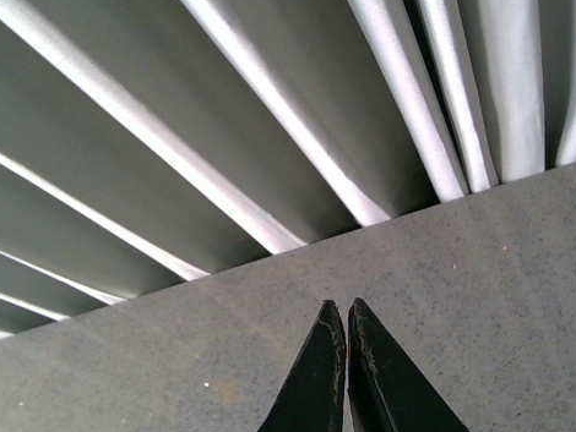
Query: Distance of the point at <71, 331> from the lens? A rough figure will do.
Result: 76 cm
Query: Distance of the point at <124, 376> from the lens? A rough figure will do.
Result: 65 cm
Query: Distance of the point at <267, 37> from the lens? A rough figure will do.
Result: 38 cm
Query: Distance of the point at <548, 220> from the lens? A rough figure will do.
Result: 48 cm
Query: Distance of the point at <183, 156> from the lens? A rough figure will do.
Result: 47 cm
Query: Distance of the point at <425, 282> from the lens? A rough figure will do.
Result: 51 cm
